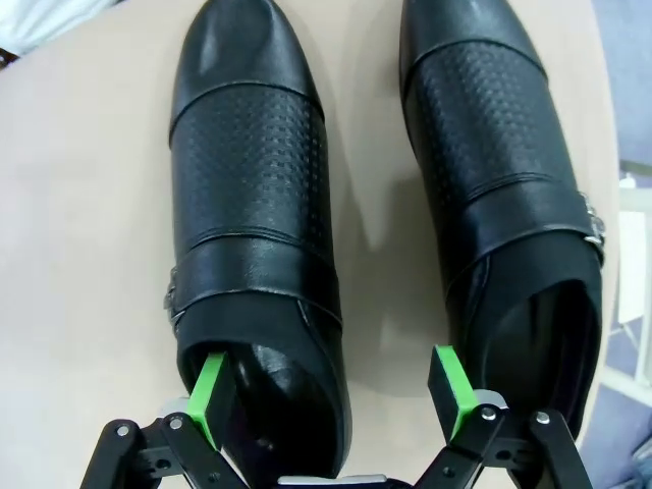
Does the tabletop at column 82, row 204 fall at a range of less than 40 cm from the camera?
Yep.
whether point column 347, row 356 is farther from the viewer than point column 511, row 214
Yep.
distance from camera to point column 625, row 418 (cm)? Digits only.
116.9
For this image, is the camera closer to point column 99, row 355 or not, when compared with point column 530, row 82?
Nope.
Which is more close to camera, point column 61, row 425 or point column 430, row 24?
point column 430, row 24
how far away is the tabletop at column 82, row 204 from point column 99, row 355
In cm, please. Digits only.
11.9
